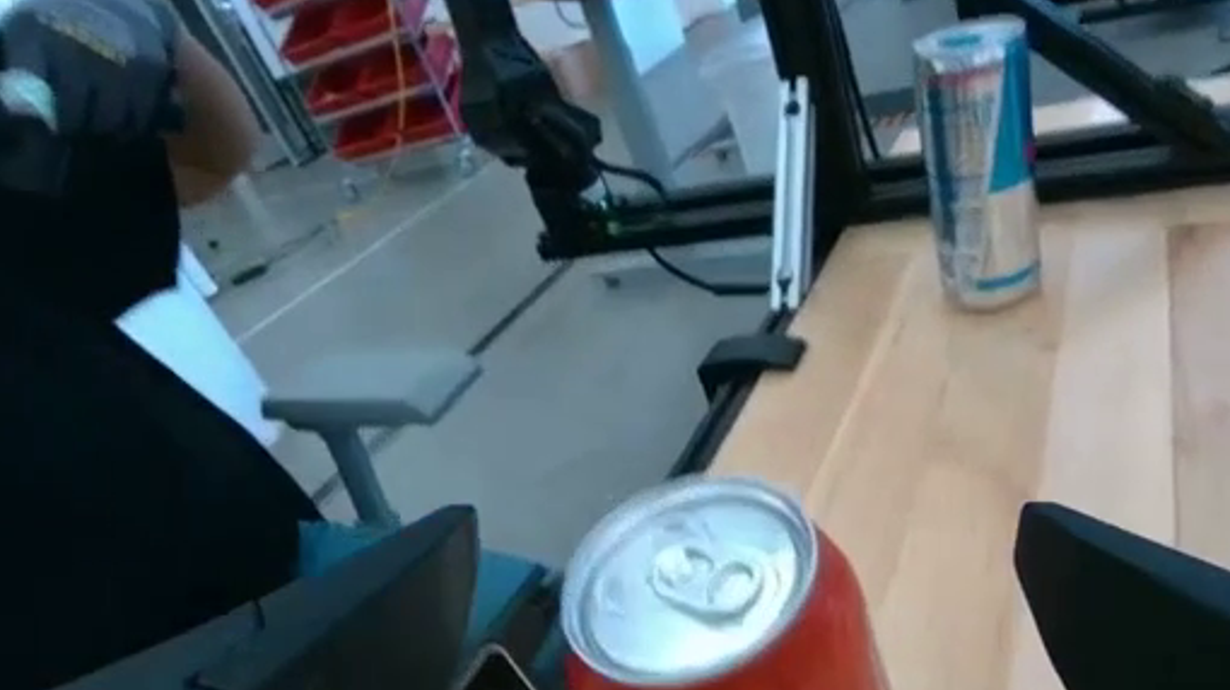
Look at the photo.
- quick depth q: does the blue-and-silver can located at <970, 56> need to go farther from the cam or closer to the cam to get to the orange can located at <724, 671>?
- Closer.
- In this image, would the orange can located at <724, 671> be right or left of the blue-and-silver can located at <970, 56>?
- Left.
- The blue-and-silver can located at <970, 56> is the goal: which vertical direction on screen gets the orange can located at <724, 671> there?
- Up.
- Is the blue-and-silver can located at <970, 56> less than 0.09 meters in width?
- Yes.
